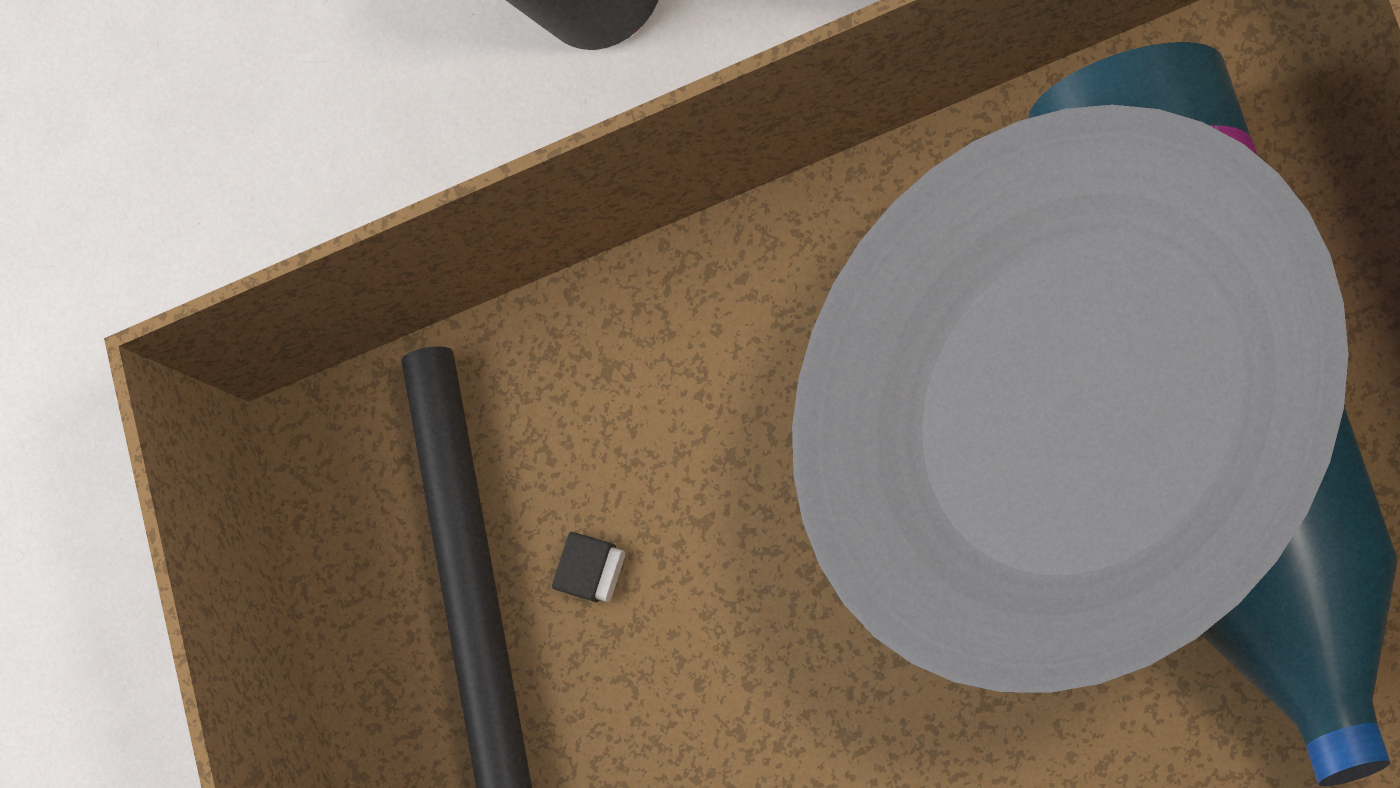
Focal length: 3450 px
Question: I'd like the distance from the camera to point (x=314, y=159). Report lengths in metres.
Answer: ~1.70 m

Question: Between point (x=616, y=33) and the plate at (x=1070, y=399), which is further from where the shot was taken?
Answer: point (x=616, y=33)

Question: Could you estimate how far point (x=794, y=575) is from the camera? Report lengths in metres.
Answer: ~1.55 m

Question: I'd like the distance from the camera to the plug at (x=588, y=568). Report lengths in metres.
Answer: ~1.58 m

Question: how far the plug at (x=588, y=568) from the plate at (x=1070, y=399)
Report lengths in metres.
Answer: ~0.27 m

